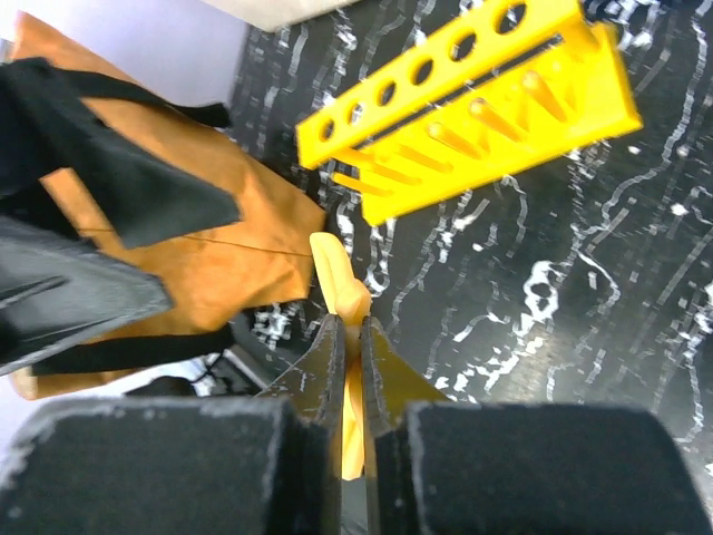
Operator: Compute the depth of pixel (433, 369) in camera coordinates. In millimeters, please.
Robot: 376mm
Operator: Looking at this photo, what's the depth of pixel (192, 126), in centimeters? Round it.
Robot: 48cm
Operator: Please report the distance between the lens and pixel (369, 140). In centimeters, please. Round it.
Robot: 45cm
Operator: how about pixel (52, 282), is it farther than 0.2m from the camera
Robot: no
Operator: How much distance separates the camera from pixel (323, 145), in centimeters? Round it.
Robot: 36cm
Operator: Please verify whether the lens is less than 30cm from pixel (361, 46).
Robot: no
